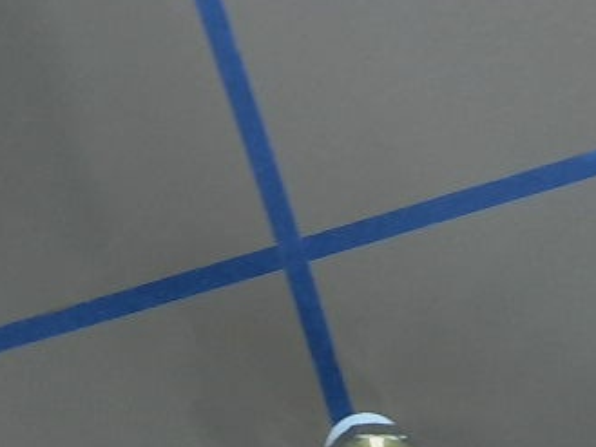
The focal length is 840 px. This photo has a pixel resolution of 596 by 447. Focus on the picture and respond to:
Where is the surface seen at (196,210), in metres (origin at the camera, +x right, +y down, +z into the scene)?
(-0.040, -0.005, 0.327)

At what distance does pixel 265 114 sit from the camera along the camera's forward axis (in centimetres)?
32.3

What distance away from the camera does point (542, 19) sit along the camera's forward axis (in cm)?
32.4

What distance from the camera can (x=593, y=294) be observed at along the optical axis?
1.114ft

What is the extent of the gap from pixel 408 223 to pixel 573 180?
0.07 meters

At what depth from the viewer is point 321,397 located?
1.113 feet

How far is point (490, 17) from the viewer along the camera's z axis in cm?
32.3

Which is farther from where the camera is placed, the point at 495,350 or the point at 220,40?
the point at 495,350

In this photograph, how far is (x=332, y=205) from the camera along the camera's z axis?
12.97 inches

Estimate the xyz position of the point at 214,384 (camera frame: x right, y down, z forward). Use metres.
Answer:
(-0.033, 0.064, 0.336)

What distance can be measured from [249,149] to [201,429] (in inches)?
4.49

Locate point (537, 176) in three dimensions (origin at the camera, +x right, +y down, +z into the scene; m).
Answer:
(0.094, -0.019, 0.332)

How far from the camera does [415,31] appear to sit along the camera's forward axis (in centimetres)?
32.2

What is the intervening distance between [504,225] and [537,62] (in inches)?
2.55

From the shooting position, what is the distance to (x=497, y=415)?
0.34 meters

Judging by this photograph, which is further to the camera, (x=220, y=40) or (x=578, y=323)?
(x=578, y=323)

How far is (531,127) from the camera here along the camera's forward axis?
12.97 inches

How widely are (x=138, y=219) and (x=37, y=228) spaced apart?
3.9 cm

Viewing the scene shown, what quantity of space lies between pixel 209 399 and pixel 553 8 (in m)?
0.20

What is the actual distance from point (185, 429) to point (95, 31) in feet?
0.53
